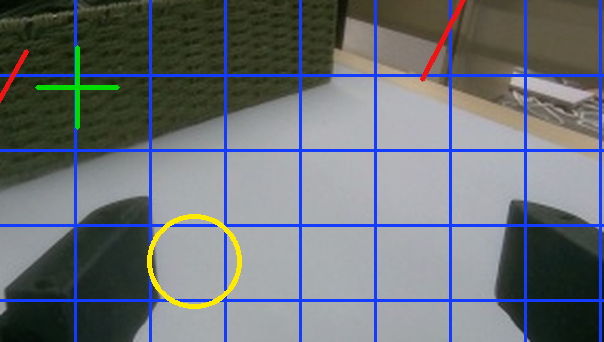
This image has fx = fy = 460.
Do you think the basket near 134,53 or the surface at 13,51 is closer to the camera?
surface at 13,51
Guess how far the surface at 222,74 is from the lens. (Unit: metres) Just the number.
0.448
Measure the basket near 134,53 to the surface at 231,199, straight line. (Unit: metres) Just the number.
0.149
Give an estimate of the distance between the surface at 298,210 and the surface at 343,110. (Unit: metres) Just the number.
0.184
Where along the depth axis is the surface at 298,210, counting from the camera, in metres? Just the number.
0.342
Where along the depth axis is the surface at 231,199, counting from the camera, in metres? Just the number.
0.348
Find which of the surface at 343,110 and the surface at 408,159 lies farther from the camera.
surface at 343,110
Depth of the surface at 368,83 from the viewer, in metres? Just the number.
0.561
